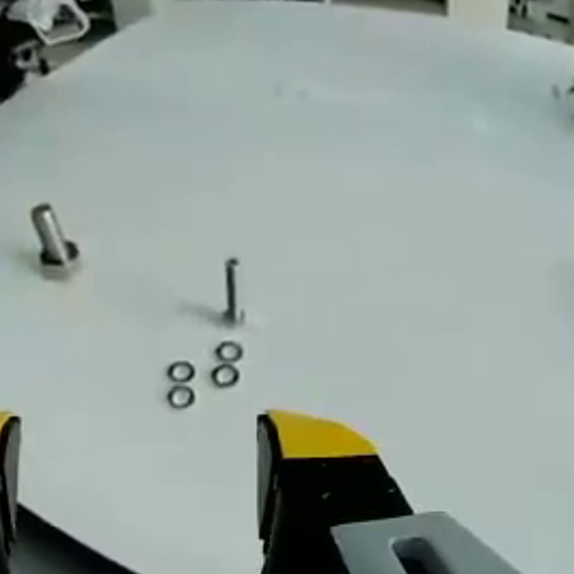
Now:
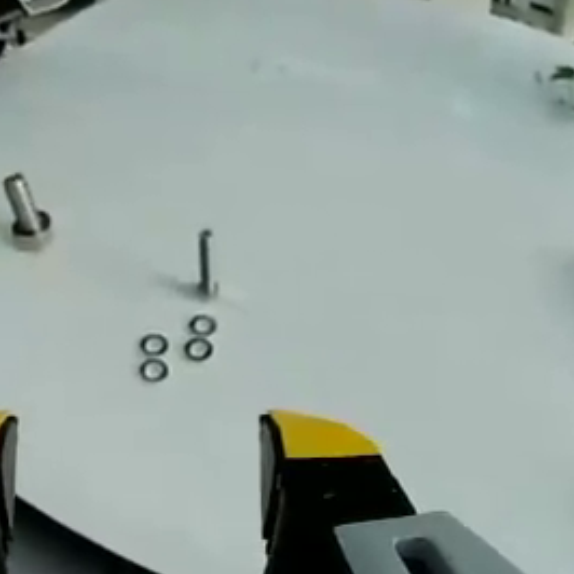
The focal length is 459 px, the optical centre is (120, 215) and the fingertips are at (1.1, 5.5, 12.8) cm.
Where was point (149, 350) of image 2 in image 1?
[177, 377]
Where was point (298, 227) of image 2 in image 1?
[322, 252]
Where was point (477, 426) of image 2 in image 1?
[495, 441]
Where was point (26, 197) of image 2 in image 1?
[54, 227]
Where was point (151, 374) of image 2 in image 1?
[178, 400]
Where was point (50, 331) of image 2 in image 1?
[78, 359]
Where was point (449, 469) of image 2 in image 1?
[467, 485]
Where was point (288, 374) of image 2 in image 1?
[311, 393]
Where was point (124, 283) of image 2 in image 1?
[150, 312]
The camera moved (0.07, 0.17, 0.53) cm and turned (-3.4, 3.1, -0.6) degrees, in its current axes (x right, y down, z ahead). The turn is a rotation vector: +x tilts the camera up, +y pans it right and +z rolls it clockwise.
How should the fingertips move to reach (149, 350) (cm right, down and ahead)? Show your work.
In image 1: (177, 377)
Lens distortion: small
Corrected for the turn = (177, 377) rotated by (3.4, -3.1, 0.6) degrees = (150, 347)
Parallax in y = 347 - 350 = -3 px, too small to triangulate
Estimated depth ≈ 29.3 cm
Right of the camera ≈ 2.0 cm
Down from the camera ≈ 8.9 cm
From the fingertips = (right, down, depth) - fingertips = (2.0, 8.9, 29.3) - (1.1, 5.5, 12.8) = (0.9, 3.4, 16.5) cm
Between the fingers? no
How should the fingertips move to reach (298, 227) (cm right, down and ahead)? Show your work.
In image 1: (322, 252)
Lens distortion: too large to triangulate
Estimated depth ≈ 35.4 cm
Right of the camera ≈ 14.5 cm
Down from the camera ≈ 1.0 cm
From the fingertips = (right, down, depth) - fingertips = (14.5, 1.0, 35.4) - (1.1, 5.5, 12.8) = (13.4, -4.5, 22.6) cm
Between the fingers? no
